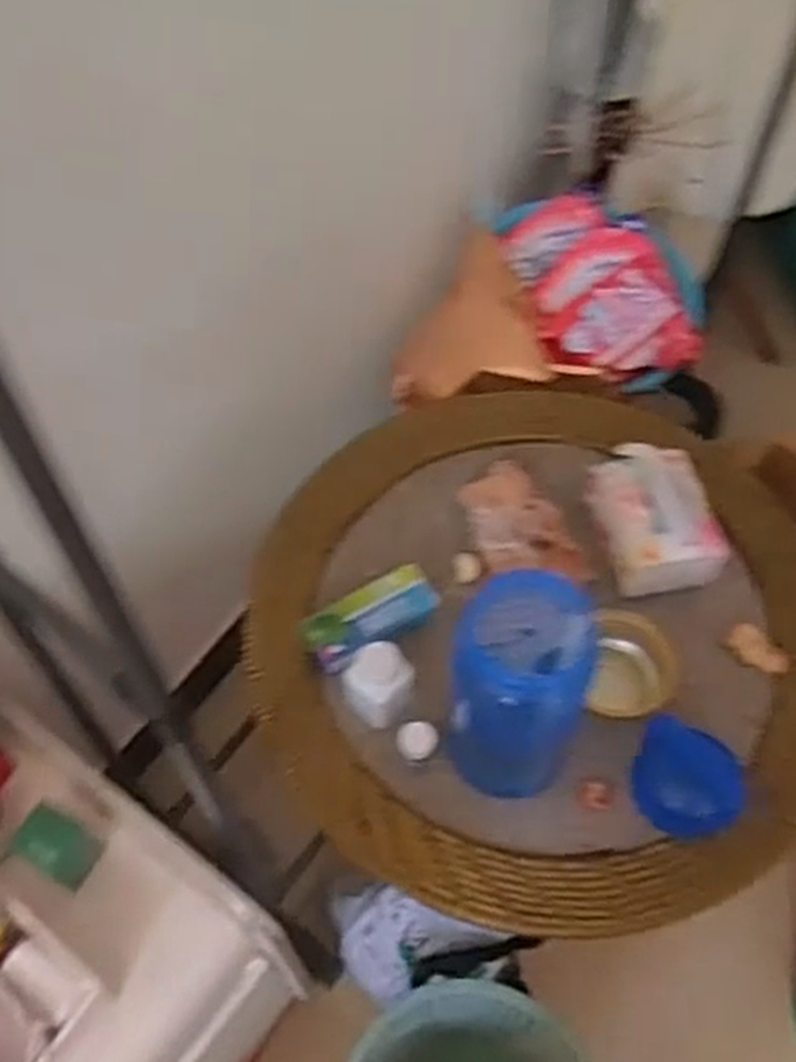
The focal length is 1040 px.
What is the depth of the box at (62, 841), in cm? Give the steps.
Opposite edges: (22, 821), (93, 869)
Actual size ~ 7.5 cm
Size in the image = sqrt((93 - 22)**2 + (869 - 821)**2) = 86 px
Depth = focal length * actual size / size in the image = 1040 * 7.5 / 86 = 90.7 cm
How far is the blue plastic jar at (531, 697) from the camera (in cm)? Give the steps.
Opposite edges: (534, 568), (508, 799)
Actual size ~ 18.2 cm
Size in the image = sqrt((534 - 508)**2 + (799 - 568)**2) = 232 px
Depth = focal length * actual size / size in the image = 1040 * 18.2 / 232 = 81.6 cm
